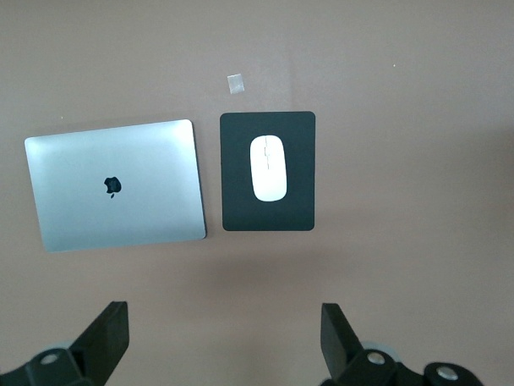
- Horizontal and vertical move so the jaws point at the mouse at (266,152)? Use a full sentence.
- Centering the claw on the mouse at (266,152) means moving it 0.045m to the right and 0.085m up.
- Determine the axial distance between the fingertips and the mouse at (266,152). Use a full sentence.
- The mouse at (266,152) lies ahead of the gripper tips, along the gripper axis, by 0.407m.
